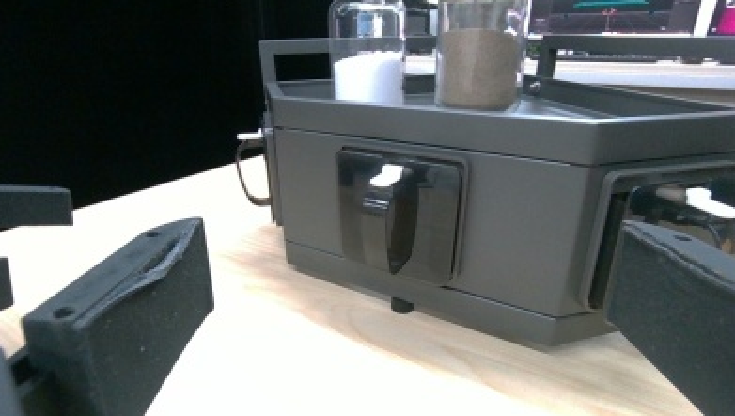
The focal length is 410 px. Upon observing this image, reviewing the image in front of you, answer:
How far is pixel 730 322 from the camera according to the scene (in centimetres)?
6.6

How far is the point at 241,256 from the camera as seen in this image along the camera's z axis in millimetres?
380

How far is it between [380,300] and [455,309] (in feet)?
0.20

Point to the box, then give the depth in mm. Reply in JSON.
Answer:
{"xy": [516, 211], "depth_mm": 231}

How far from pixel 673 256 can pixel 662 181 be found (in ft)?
0.56

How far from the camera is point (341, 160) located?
26.7 cm

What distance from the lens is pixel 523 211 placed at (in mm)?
229

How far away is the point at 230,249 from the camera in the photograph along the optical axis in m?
0.39

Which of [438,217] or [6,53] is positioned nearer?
[438,217]

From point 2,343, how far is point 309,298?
199 millimetres

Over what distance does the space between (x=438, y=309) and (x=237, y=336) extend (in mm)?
138

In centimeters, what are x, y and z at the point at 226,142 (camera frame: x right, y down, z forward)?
(-59.6, -27.8, 172.2)

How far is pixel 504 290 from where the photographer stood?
0.25 m

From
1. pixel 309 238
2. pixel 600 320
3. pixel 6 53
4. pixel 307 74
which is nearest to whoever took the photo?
pixel 600 320

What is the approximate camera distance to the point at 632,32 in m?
1.73

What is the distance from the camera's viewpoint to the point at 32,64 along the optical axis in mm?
1116

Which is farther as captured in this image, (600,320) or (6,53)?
(6,53)

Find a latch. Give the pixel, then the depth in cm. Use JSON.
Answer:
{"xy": [397, 211], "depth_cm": 24.4}

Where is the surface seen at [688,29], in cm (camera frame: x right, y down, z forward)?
(129.7, -72.1, 162.8)
